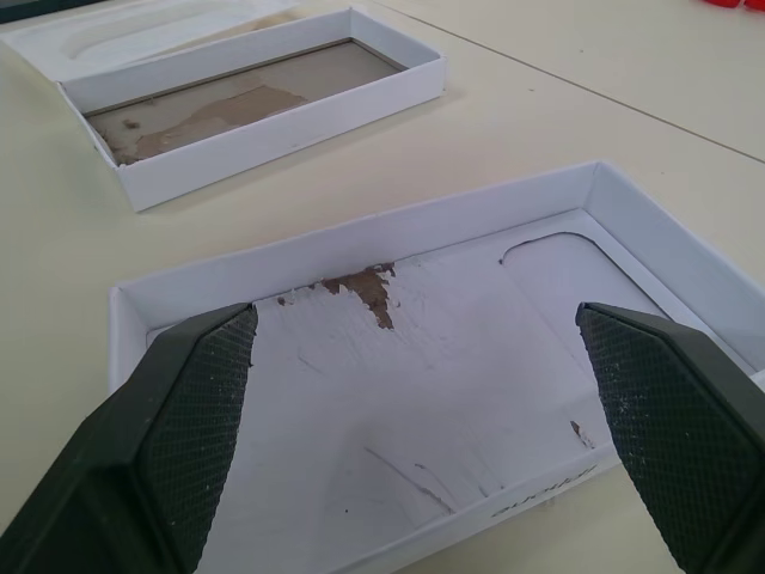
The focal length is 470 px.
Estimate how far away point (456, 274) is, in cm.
18.5
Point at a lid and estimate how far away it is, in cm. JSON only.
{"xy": [684, 409], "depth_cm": 6.8}
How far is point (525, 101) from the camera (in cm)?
28.3
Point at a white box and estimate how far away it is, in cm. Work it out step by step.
Location: (389, 443)
Endpoints: (402, 210), (486, 526)
Size in the image = √((486 − 402)² + (526 − 210)²) = 327 px
True size ≈ 10.4 cm
Distance from the camera = focal length × true size / size in the image = 470 × 10.4 / 327 = 14.9 cm
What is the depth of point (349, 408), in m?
0.146
